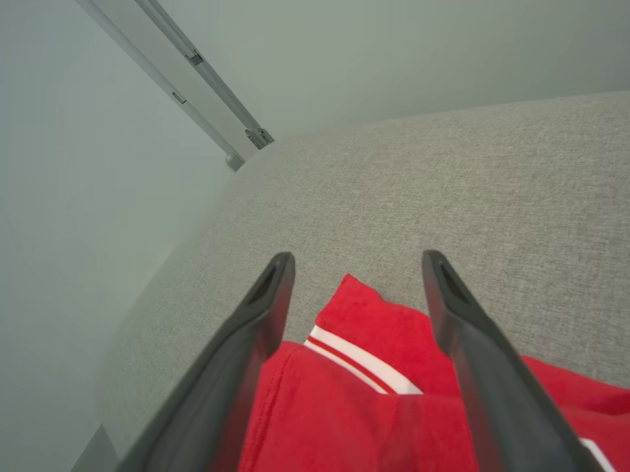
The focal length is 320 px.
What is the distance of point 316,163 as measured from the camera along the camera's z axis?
0.374 m

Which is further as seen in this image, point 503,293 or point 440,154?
point 440,154

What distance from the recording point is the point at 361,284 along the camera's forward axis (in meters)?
0.226

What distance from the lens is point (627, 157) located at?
168mm

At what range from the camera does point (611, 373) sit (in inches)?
4.78

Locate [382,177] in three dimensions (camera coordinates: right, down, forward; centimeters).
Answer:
(6.2, -5.3, 28.8)

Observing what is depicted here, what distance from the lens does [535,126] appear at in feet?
0.719

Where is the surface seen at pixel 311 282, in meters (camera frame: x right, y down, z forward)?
(-0.002, 0.038, 0.265)

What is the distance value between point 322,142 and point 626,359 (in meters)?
0.345

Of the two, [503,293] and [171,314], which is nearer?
[503,293]

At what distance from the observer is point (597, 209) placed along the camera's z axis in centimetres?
16.2

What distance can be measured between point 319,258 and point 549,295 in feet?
0.556

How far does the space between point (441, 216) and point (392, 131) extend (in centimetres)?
14.0

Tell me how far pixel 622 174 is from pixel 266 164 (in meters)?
0.401

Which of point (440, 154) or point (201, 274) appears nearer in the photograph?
point (440, 154)

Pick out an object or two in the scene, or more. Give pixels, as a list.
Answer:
- red cloth (353, 406)

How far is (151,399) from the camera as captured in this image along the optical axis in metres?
0.304

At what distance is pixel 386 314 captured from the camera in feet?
0.657
